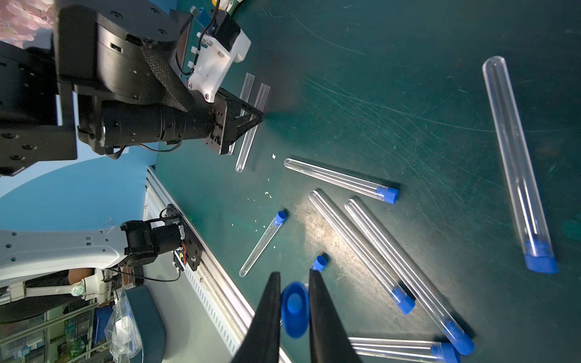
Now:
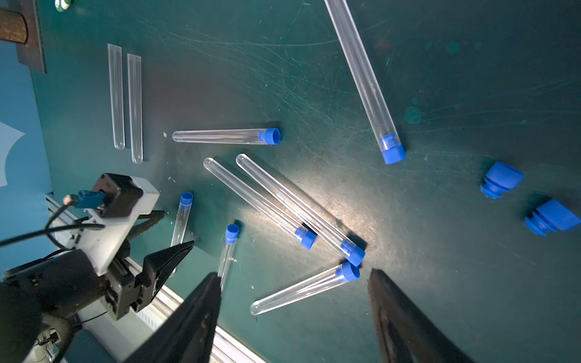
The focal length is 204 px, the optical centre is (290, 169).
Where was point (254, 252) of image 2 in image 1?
[335, 289]
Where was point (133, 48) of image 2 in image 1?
[266, 80]
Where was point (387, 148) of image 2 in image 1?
[535, 254]
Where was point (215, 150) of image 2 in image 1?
[322, 186]
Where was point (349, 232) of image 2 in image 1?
[454, 314]
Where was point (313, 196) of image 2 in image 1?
[419, 263]
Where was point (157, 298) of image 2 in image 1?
[220, 288]
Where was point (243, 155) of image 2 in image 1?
[352, 201]
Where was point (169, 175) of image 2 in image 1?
[266, 190]
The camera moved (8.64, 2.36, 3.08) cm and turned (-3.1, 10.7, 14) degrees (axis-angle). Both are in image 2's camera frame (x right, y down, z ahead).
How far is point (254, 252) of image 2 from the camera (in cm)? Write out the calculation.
Match in image 1: (335, 289)
Lens distortion: small, but non-square pixels can throw off triangulation
Estimated depth: about 25.7 cm
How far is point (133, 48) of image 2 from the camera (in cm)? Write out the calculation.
Match in image 1: (266, 80)
Lens distortion: small, but non-square pixels can throw off triangulation
Estimated depth: about 29.1 cm
